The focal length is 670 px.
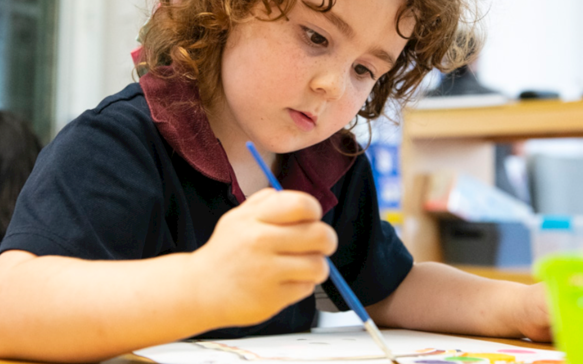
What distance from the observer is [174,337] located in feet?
1.36

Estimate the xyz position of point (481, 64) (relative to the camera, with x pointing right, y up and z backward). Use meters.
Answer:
(0.88, 0.54, -3.09)

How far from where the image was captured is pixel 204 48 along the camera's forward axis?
684mm

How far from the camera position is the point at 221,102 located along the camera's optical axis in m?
0.71

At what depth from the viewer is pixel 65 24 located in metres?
2.54

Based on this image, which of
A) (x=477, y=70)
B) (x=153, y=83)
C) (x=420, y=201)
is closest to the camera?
(x=153, y=83)

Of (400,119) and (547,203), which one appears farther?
(547,203)

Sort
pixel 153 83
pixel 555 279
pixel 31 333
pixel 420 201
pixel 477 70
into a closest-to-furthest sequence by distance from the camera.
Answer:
pixel 555 279, pixel 31 333, pixel 153 83, pixel 420 201, pixel 477 70

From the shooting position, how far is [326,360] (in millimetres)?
494

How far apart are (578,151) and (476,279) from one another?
2.62m

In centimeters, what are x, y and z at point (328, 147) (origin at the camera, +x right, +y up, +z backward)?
(5, 4, -81)

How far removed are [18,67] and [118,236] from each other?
2174 mm

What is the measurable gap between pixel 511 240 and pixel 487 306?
1.11 metres

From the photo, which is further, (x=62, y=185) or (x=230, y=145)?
(x=230, y=145)

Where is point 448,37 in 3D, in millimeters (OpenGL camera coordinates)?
(187, 172, -799)

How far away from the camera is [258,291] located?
1.20ft

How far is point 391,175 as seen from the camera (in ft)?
6.14

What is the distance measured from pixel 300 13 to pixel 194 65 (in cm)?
13

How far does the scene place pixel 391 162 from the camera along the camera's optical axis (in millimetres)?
1863

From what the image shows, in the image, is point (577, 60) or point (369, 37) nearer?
point (369, 37)

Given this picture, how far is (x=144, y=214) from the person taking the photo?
552 millimetres

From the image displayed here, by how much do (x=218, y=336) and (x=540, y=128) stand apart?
3.85 feet

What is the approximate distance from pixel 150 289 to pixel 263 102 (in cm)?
27
